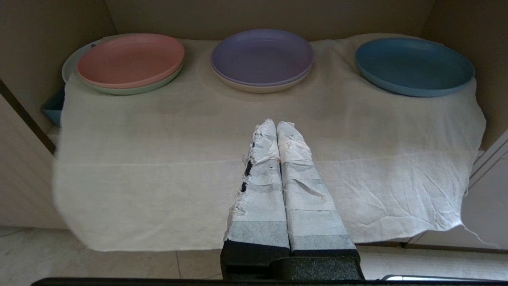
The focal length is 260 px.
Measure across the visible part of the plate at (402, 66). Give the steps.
True size: about 19.7 cm
Endpoints: (357, 64), (474, 71)
Apparent size = sqrt((474 - 357)^2 + (71 - 64)^2) = 117 px
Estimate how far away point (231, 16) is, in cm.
60.8
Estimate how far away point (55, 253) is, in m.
0.662
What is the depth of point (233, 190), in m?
0.393
